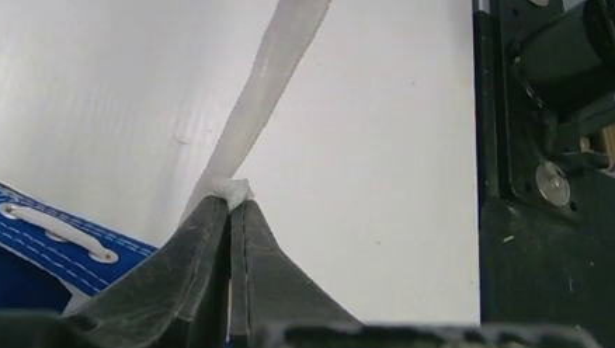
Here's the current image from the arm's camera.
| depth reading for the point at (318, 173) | 31.8 cm |
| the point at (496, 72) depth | 42.0 cm |
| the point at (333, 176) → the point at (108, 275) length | 15.6 cm |
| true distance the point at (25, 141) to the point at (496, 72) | 30.6 cm |
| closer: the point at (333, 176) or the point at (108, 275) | The point at (108, 275) |
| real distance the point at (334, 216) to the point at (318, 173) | 2.4 cm |
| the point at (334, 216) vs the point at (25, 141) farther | The point at (334, 216) |
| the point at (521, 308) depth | 36.0 cm |
